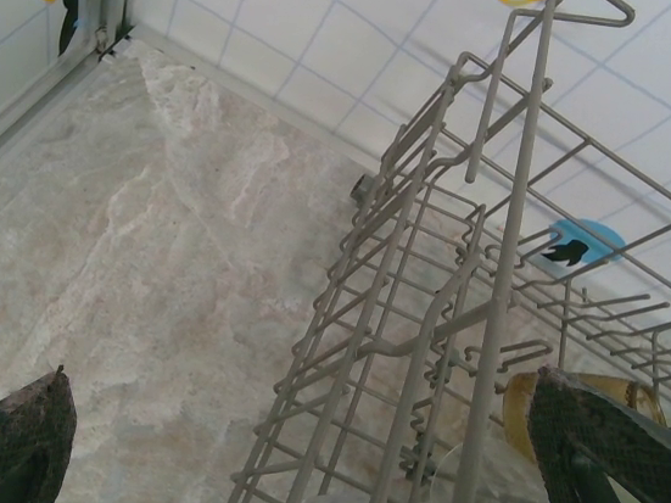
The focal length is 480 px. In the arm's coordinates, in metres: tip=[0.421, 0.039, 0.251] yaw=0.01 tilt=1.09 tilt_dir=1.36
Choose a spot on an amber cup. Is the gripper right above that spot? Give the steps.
Amber cup: at (519, 406)
Where the gripper would land: (145, 487)
Error right in the picture ≈ 0.238 m
Error up in the picture ≈ 0.053 m
Picture right, in the arm's axes = (cos(yaw), sin(yaw)) = (cos(0.01), sin(0.01)) = (1.000, 0.010)
Picture up, in the arm's axes = (-sin(yaw), cos(yaw)) = (-0.010, 1.000)
Move = error right × picture right + error up × picture up = 0.238 × (1.000, 0.010) + 0.053 × (-0.010, 1.000) = (0.237, 0.055) m
Target = tip + move = (0.421, 0.039) + (0.237, 0.055) = (0.658, 0.094) m
Distance to move = √(0.237² + 0.055²) = 0.243 m
Lined up (within 0.02 m)? 0.243 ≥ 0.02, so no
